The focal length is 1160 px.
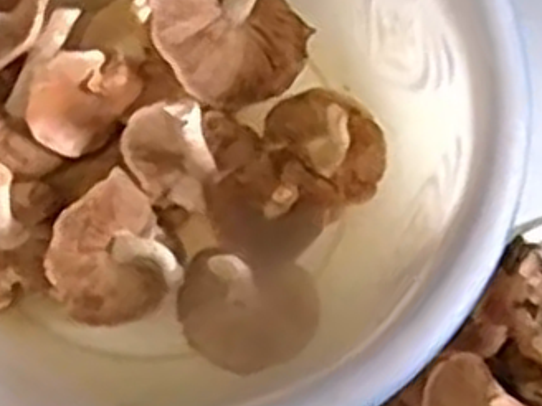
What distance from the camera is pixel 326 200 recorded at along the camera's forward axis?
56.8 cm

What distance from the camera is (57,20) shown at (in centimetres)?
56.6

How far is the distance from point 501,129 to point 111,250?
194mm

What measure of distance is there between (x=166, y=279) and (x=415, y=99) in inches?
5.98

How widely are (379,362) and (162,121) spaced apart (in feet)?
0.582

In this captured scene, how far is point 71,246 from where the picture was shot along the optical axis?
0.543m

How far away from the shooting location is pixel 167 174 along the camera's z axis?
57.3 cm

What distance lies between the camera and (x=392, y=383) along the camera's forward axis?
0.463m

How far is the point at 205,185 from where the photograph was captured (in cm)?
57.1

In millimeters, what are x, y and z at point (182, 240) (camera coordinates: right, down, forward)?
(-45, 19, 584)

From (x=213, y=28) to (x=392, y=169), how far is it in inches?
4.49

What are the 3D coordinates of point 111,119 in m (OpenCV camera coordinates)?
(-0.082, -0.043, 0.589)

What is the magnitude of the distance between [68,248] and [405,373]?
0.175m

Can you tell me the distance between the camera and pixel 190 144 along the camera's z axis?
561mm

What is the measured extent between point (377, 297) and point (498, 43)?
5.13 inches

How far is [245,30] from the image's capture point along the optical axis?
22.91 inches

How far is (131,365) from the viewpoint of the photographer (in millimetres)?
572

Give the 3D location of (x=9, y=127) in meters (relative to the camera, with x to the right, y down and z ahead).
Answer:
(-0.133, -0.038, 0.580)

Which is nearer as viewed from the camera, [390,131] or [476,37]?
[476,37]
